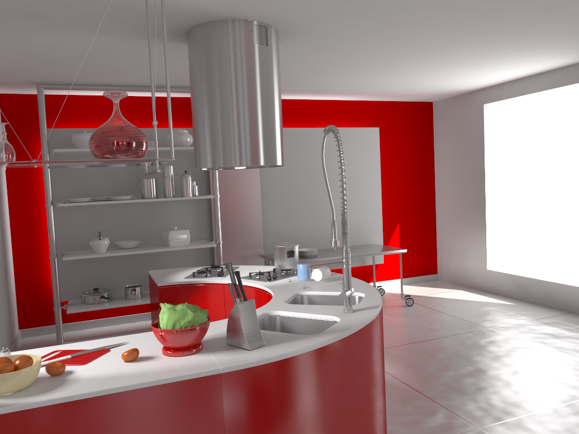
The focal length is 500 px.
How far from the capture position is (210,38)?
3.28 meters

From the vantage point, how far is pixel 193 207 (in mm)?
5723

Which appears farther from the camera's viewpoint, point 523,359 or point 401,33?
point 523,359

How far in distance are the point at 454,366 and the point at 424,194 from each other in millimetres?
3632

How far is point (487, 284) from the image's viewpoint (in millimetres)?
6467

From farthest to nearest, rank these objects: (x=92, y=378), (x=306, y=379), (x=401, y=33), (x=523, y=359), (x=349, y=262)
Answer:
1. (x=523, y=359)
2. (x=401, y=33)
3. (x=349, y=262)
4. (x=306, y=379)
5. (x=92, y=378)

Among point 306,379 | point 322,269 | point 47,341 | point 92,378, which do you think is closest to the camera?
point 92,378

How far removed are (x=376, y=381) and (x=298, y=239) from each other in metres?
3.87

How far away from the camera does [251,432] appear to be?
1834mm

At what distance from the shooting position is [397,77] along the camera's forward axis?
538 cm

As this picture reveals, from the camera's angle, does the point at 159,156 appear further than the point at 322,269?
Yes

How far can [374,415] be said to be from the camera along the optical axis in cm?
237

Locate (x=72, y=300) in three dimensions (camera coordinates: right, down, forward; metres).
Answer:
(-2.25, 0.87, 5.20)

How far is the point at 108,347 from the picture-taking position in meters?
2.04

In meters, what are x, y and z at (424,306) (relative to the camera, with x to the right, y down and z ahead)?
(1.60, 1.06, 5.91)

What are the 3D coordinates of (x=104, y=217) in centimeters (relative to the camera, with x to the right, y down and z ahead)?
(-198, 0, 538)

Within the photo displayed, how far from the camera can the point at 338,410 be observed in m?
2.09

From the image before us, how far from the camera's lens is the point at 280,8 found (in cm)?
309

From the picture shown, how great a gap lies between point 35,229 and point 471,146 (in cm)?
535

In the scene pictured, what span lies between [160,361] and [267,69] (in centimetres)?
217

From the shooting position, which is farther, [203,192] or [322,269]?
[203,192]

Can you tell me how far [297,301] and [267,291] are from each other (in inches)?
11.2

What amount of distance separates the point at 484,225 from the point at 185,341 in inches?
213
